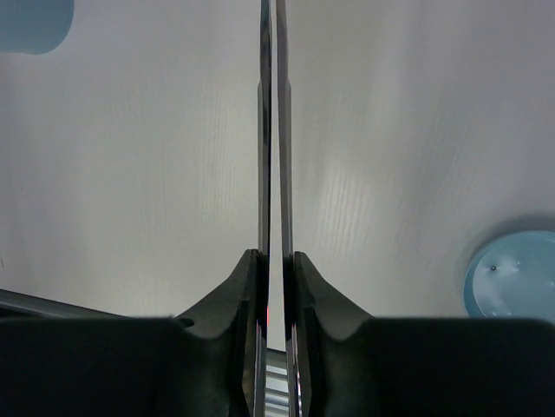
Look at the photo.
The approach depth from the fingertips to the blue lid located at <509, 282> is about 6.8 centimeters.
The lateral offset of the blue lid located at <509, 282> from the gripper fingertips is 21.3 centimeters to the right.
